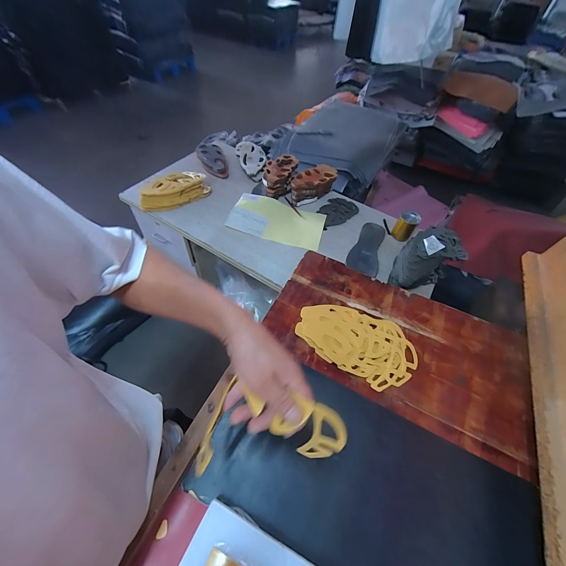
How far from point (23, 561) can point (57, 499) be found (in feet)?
0.122

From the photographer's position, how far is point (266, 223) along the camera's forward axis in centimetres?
103.5

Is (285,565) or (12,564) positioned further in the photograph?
(285,565)

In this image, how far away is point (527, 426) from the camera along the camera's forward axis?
50.7 centimetres

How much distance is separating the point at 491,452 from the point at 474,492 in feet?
0.285

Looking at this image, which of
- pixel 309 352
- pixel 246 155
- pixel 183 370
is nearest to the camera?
pixel 309 352

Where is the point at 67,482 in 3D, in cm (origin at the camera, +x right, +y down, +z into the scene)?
(-19.2, 17.7, 23.2)

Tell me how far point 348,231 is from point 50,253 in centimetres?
90.2

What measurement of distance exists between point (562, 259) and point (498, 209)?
125.6 centimetres

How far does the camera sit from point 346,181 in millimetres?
1566

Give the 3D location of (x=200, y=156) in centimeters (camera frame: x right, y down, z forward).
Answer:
(-38.2, -58.5, 122.7)

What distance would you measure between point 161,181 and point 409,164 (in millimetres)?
2271

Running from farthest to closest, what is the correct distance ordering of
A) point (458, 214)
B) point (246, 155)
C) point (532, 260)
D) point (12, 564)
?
point (458, 214), point (246, 155), point (532, 260), point (12, 564)

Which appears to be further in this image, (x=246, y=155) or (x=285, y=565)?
(x=246, y=155)

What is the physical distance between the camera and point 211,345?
1.419m

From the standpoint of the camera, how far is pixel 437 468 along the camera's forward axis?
17.57 inches

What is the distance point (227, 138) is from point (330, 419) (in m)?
2.464

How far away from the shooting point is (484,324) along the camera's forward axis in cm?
63.3

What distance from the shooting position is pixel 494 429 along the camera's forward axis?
499 mm

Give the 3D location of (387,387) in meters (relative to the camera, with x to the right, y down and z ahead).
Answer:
(0.214, 0.216, 0.536)

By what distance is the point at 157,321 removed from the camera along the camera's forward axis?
1.514m

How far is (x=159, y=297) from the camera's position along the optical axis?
1.132ft
